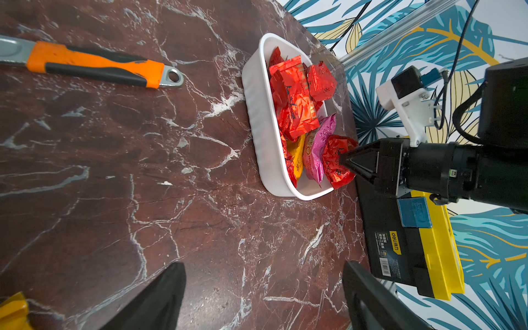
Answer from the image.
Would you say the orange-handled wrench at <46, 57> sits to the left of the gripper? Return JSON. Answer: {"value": true}
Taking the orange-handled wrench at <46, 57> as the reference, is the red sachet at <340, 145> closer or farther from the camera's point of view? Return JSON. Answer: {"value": "farther"}
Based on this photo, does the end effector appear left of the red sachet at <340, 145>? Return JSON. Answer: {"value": true}
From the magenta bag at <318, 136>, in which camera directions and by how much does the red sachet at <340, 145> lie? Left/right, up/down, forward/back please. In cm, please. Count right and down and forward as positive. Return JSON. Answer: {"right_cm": 3.3, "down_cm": 1.4, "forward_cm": -1.1}
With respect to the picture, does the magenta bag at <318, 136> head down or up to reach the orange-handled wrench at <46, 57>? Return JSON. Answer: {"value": "up"}
